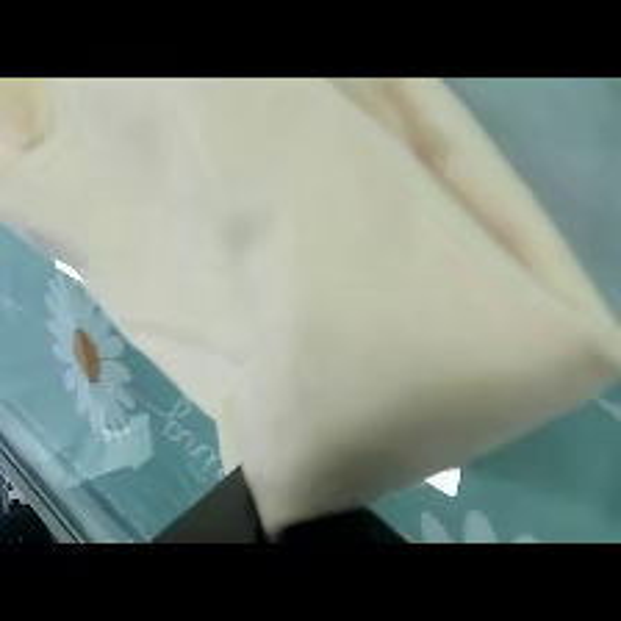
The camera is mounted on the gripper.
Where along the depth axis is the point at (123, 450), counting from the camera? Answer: Estimated at 0.450 metres.
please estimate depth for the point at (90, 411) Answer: Roughly 0.473 metres from the viewpoint.
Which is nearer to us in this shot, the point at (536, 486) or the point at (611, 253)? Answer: Should be the point at (611, 253).
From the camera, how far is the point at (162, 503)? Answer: Around 0.429 metres.
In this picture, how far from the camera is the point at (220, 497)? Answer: About 0.155 metres.
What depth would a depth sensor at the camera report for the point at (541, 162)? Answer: Somewhere near 0.172 metres.
